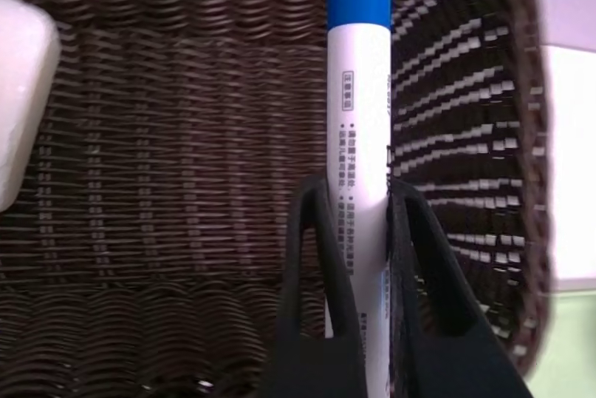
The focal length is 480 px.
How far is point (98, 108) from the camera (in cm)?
23.3
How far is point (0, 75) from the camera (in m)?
0.188
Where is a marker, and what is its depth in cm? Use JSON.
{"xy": [357, 109], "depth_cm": 11.1}
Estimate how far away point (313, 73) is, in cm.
26.9
